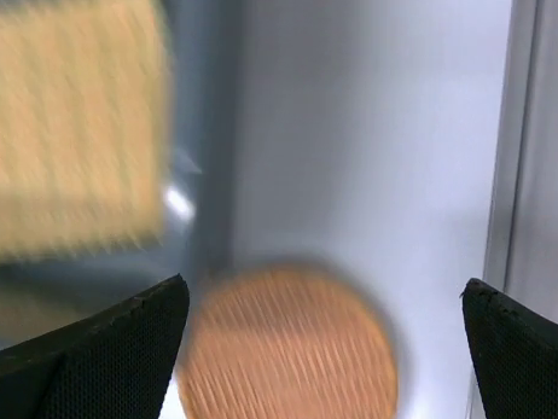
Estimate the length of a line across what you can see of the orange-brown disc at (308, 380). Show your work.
True span ≈ 17.0 cm
Opposite edges: (189, 350), (394, 403)
Span in the image = √((394 - 189)² + (403 - 350)²) = 212 px
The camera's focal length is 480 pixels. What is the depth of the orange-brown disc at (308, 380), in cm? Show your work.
Distance = focal length · true span / span in the image = 480 · 17.0 / 212 = 38.5 cm
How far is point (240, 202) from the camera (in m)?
0.385
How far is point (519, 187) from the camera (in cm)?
35.1
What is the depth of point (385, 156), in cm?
36.6
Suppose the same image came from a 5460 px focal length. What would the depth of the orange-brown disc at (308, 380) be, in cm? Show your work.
Distance = focal length · true span / span in the image = 5460 · 17.0 / 212 = 437.8 cm
